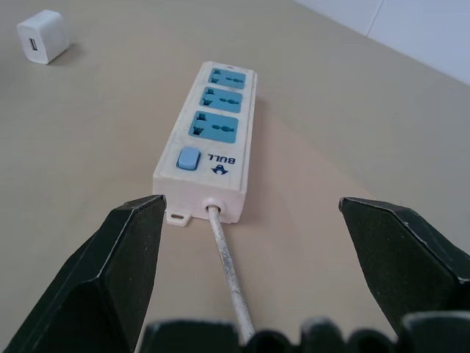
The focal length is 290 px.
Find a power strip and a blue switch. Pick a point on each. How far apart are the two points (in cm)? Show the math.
Power strip: at (201, 170), depth ≈ 18.5 cm
Blue switch: at (188, 159), depth ≈ 18.4 cm
Offset in the image plane ≈ 1.1 cm
Depth offset = 18.5 − 18.4 = 0.1 cm
Straight-line distance = √(offset in the image plane² + depth offset²) = √(1.1² + 0.1²) = 1.1 cm
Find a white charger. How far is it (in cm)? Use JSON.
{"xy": [42, 34], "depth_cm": 28.7}
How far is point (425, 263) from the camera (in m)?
0.06
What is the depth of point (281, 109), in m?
0.32
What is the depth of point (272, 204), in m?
0.22
